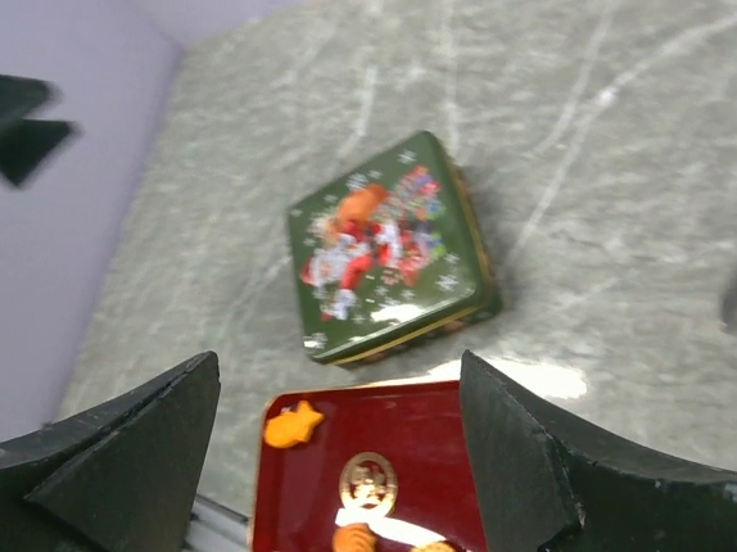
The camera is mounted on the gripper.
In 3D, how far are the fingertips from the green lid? That's about 11.2 inches.
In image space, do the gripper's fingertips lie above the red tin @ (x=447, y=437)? Yes.
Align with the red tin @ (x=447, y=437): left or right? Right for the red tin.
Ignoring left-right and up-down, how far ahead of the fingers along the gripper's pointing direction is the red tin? About 4.0 inches along the axis.
